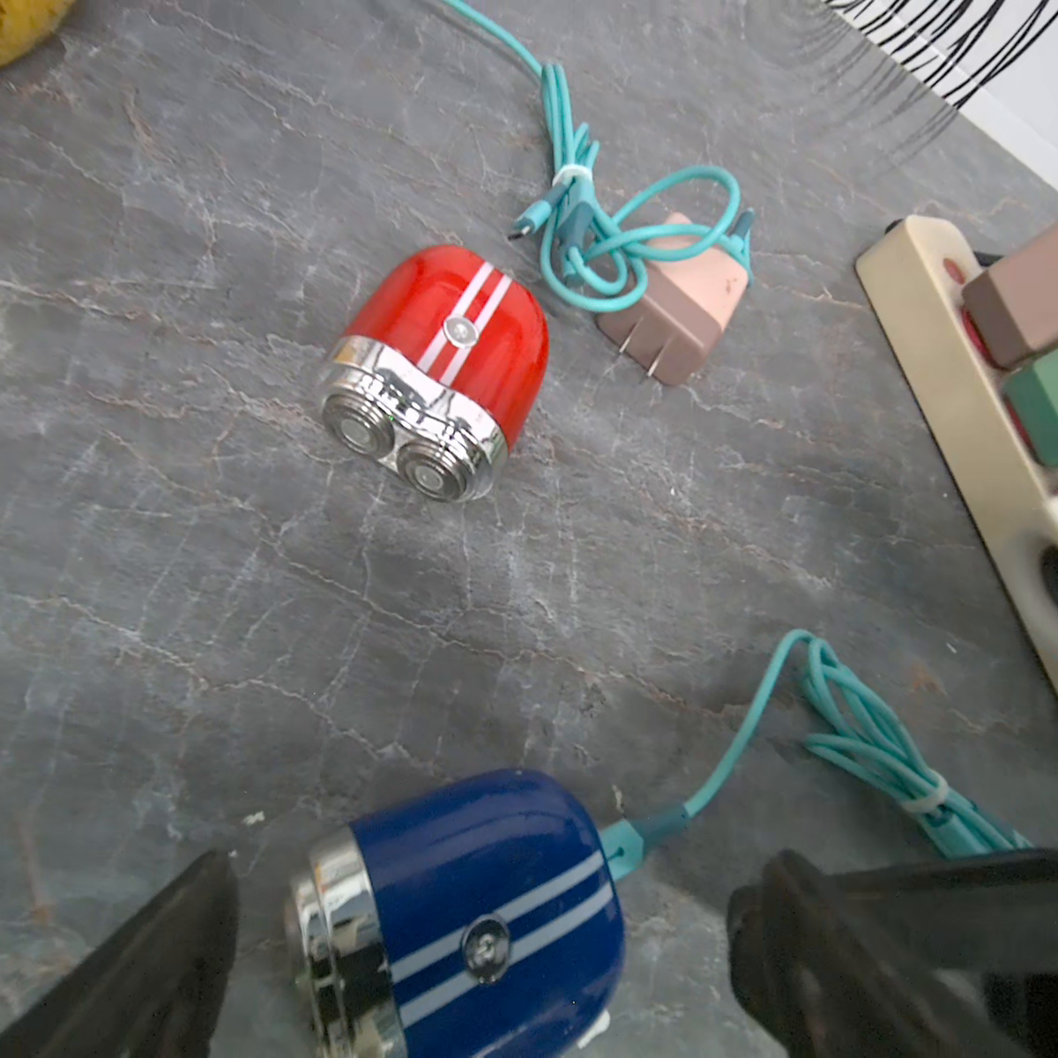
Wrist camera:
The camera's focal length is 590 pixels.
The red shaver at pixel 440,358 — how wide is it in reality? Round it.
about 5 cm
